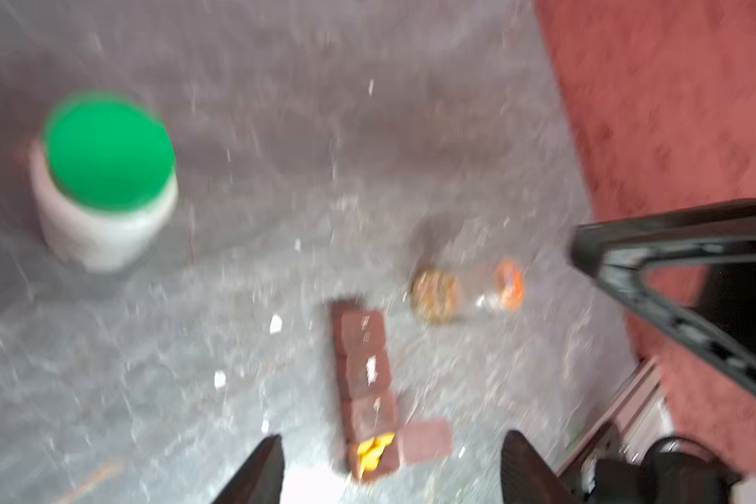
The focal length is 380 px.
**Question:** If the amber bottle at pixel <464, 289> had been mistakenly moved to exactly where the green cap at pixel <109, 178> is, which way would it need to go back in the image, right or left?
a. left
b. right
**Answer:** b.

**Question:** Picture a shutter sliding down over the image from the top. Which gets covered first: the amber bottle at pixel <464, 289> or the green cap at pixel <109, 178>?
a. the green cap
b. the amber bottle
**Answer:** a.

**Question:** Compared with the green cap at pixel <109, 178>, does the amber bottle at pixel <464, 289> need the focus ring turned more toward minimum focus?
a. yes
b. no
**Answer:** b.

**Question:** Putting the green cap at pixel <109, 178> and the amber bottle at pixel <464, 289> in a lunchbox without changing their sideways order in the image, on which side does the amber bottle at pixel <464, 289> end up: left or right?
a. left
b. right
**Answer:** b.

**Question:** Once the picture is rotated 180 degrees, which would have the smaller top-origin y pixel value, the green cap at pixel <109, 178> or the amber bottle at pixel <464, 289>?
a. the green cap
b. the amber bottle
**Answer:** b.

